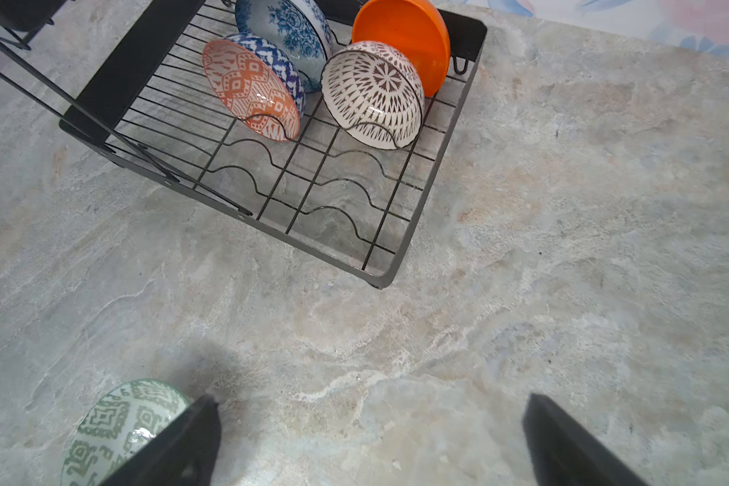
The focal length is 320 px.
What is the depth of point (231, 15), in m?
0.486
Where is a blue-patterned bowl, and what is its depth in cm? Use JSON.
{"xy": [270, 16], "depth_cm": 38.5}
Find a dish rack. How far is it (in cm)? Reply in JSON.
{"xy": [331, 194], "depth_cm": 37.6}
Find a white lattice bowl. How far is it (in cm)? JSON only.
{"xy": [370, 80], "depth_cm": 36.0}
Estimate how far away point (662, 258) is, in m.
0.321
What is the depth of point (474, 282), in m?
0.331
